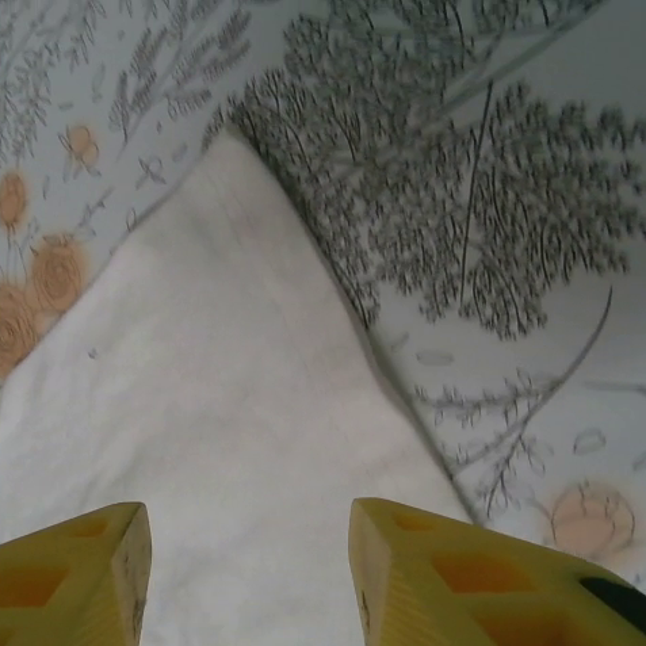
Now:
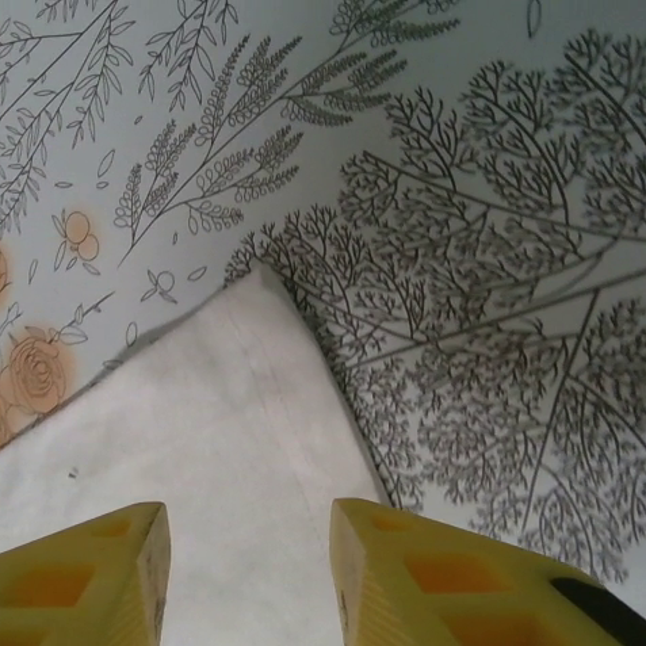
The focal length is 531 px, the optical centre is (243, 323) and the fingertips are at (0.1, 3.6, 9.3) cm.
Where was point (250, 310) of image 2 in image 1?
[224, 172]
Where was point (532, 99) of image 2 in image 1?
out of view
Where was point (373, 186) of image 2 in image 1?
[309, 42]
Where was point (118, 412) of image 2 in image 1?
[125, 289]
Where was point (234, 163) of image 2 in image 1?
[200, 51]
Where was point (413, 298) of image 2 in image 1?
[351, 127]
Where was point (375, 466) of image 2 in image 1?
[339, 281]
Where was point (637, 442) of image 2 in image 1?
[538, 201]
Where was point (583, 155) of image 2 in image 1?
out of view
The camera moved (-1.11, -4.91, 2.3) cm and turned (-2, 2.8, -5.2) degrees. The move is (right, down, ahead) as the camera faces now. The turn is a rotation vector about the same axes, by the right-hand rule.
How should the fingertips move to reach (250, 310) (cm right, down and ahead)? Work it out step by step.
Same point in image 1: (224, 172)
Lens distortion: small
Without the rotation = (224, 172) rotated by (2, -2.8, 5.2) degrees = (212, 149)
Parallax in y = 149 - 310 = -161 px
Pixels from centre = 149 - 323 = -174 px
Depth = (focal length · move down - pixels from centre · move ahead) / parallax = (531 · (-4.91) - (-174) · 2.3) / (-161) = (-2607.21 - (-400.2)) / (-161) = -2207.01 / (-161) = 13.7 cm
Right of the camera = (x - centre x) · depth / focal length = (250 - 243) · 13.7 / 531 = 0.2 cm
Down from the camera = (y - centre y) · depth / focal length = (310 - 323) · 13.7 / 531 = -0.3 cm
From the fingertips = (right, down, depth) - fingertips = (0.2, -0.3, 13.7) - (0.1, 3.6, 9.3) = (0.1, -3.9, 4.4) cm
Would the fingertips close on that exact spot? no
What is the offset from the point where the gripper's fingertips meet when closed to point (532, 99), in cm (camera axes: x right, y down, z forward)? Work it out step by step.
Same point in image 1: out of view, so can't triangulate
Estimated depth ≈ 10.2 cm
Right of the camera = (x - centre x) · depth / focal length = (532 - 243) · 10.2 / 531 = 5.6 cm
Down from the camera = (y - centre y) · depth / focal length = (99 - 323) · 10.2 / 531 = -4.3 cm
From the fingertips = (right, down, depth) - fingertips = (5.6, -4.3, 10.2) - (0.1, 3.6, 9.3) = (5.5, -7.9, 0.9) cm
Would the fingertips close on that exact spot? no
